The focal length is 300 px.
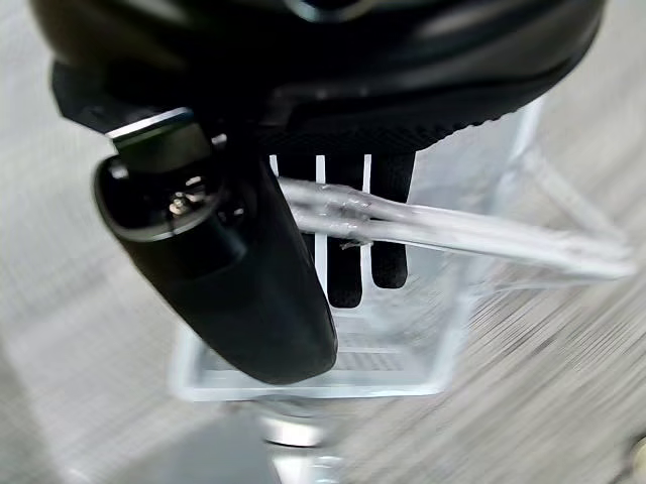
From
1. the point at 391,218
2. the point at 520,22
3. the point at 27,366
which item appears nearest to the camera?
the point at 520,22

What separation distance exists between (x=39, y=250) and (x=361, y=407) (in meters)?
0.72

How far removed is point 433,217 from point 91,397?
723 mm

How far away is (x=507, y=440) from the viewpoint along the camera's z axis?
573mm

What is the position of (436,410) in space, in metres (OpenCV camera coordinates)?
(0.217, 0.307, 0.581)

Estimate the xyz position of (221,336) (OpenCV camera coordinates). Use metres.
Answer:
(-0.021, 0.018, 0.064)

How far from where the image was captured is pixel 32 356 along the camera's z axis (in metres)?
0.58

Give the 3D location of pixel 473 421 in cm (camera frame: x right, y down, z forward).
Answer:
(28.7, 32.7, 57.8)

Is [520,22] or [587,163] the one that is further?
[587,163]

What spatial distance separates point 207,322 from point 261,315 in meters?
0.01

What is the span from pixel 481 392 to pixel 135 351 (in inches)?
26.58

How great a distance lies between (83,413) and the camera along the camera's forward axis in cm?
56.3

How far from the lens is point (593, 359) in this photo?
0.60 meters

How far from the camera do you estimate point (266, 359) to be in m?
0.07

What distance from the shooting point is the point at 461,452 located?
1.864ft

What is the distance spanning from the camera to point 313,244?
4.03 inches

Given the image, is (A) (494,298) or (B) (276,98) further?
(A) (494,298)

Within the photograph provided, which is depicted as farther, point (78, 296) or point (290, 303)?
point (78, 296)

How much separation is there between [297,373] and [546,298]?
2.353ft

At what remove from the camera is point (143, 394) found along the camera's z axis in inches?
22.61

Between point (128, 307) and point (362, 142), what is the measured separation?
684mm

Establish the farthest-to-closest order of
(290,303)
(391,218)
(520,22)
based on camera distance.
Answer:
(391,218) → (290,303) → (520,22)

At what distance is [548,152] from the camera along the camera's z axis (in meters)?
0.68
